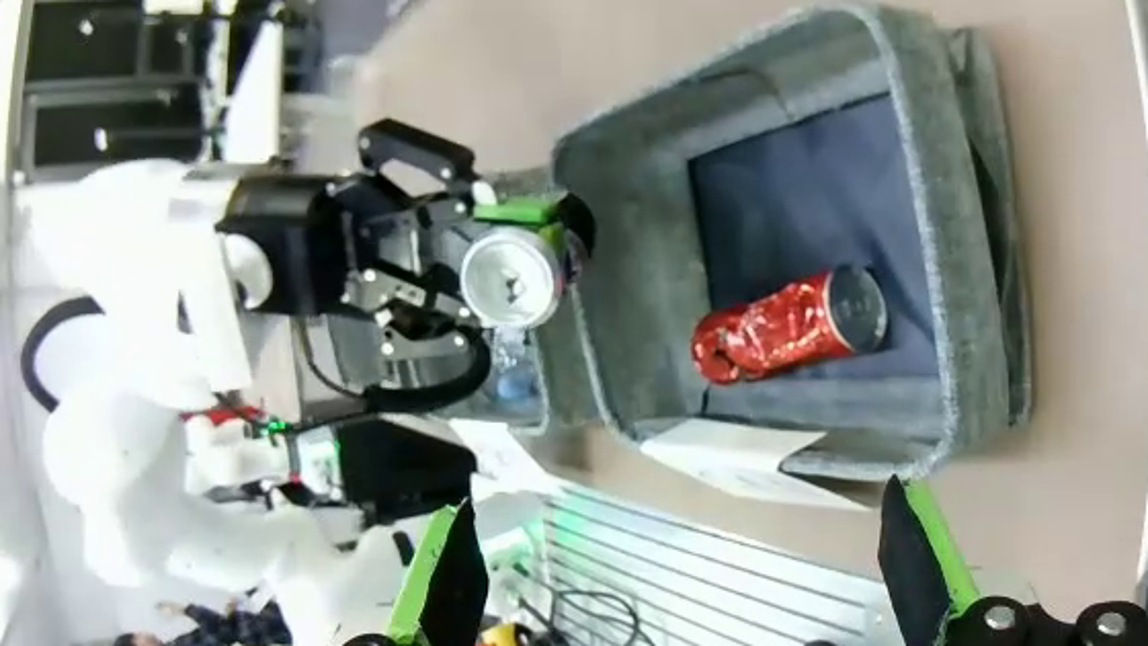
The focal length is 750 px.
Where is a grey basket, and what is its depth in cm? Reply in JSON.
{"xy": [829, 58], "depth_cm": 37.2}
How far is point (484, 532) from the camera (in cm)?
110.0
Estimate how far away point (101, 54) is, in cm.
407.4
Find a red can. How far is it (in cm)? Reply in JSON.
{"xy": [829, 314], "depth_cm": 41.1}
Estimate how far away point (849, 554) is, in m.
0.477
